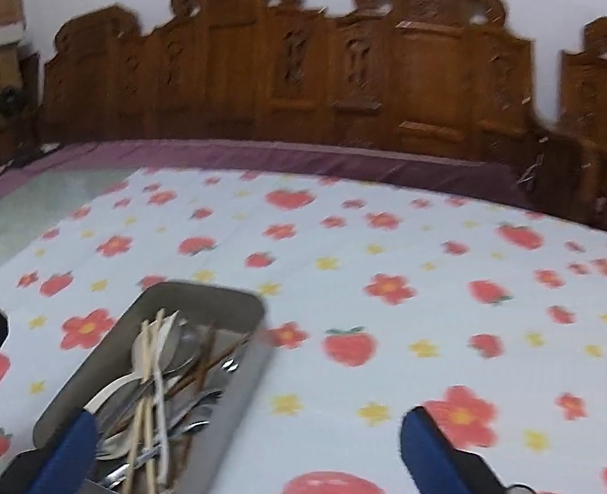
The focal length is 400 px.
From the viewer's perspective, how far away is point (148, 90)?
148.1 cm

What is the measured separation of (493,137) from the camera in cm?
118.0

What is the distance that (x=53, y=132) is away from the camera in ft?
5.46

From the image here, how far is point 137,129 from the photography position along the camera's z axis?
5.045 feet

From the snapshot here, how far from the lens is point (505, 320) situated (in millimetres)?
403

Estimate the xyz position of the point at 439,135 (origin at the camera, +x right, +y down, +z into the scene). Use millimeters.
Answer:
(451, -372, 1233)

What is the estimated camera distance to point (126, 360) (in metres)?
0.33

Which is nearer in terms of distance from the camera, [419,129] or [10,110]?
[419,129]

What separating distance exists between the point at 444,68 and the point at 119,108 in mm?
1290

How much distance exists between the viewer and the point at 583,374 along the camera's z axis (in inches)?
12.95

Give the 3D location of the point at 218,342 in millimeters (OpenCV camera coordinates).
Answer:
(-80, 90, 368)

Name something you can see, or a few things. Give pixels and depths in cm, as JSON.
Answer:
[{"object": "tray", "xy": [208, 290], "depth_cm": 36.2}]

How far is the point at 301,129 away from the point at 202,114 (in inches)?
15.48

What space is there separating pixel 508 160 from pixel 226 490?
1.28 m

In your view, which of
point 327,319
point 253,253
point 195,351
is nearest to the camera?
point 195,351

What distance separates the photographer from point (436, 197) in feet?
2.26

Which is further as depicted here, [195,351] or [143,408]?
[195,351]

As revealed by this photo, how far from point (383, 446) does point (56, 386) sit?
0.983ft
